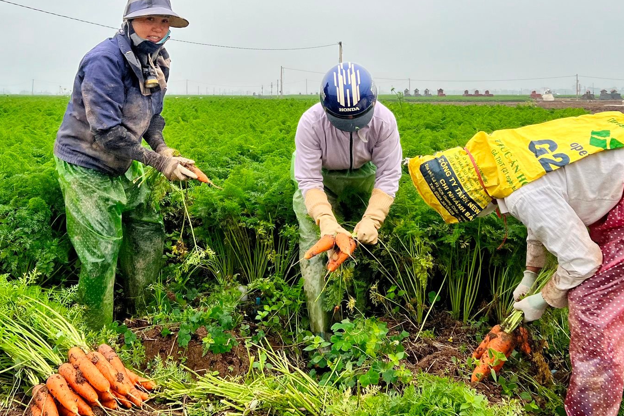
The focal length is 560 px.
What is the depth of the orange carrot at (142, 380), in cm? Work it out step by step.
Endpoints: (126, 373), (156, 387)
True size ≈ 18.2 cm
Size in the image = √((156 − 126)² + (387 − 373)²) = 33 px
Depth = focal length × true size / size in the image = 560 × 18.2 / 33 = 308.8 cm
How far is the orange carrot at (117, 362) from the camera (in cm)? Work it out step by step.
Endpoints: (97, 347), (132, 384)
True size ≈ 28.2 cm
Size in the image = √((132 − 97)² + (384 − 347)²) = 51 px
Depth = focal length × true size / size in the image = 560 × 28.2 / 51 = 309.6 cm
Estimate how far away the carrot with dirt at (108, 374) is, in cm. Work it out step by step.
Endpoints: (92, 351), (126, 395)
True size ≈ 29.3 cm
Size in the image = √((126 − 92)² + (395 − 351)²) = 56 px
Depth = focal length × true size / size in the image = 560 × 29.3 / 56 = 293.0 cm
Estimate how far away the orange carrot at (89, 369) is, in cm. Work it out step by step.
Endpoints: (70, 348), (108, 392)
True size ≈ 30.2 cm
Size in the image = √((108 − 70)² + (392 − 348)²) = 58 px
Depth = focal length × true size / size in the image = 560 × 30.2 / 58 = 291.6 cm
